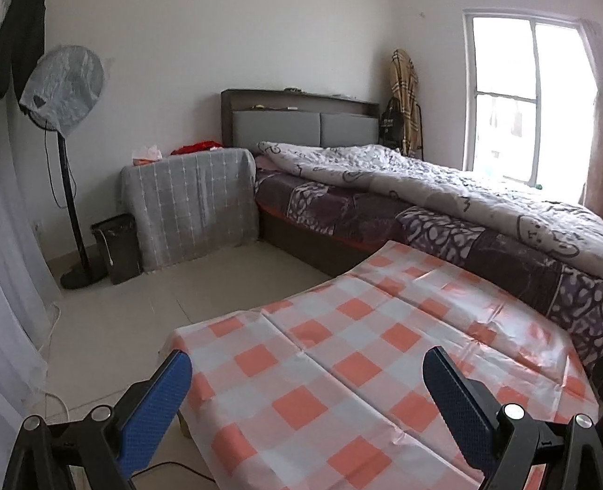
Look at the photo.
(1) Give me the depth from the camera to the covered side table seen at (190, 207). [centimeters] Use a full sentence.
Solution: The estimated depth of the covered side table seen at (190, 207) from the camera is 134.1cm.
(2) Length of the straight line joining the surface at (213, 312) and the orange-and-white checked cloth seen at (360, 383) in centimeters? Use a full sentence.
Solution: As the crow flies, the surface at (213, 312) to the orange-and-white checked cloth seen at (360, 383) is 75.1cm.
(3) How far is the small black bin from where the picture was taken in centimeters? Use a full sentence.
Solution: Looking through the camera, the small black bin is about 113.9cm away.
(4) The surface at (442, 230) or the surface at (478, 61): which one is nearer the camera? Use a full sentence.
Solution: Checking the surface at (442, 230) against the surface at (478, 61), the one with less depth is the surface at (442, 230).
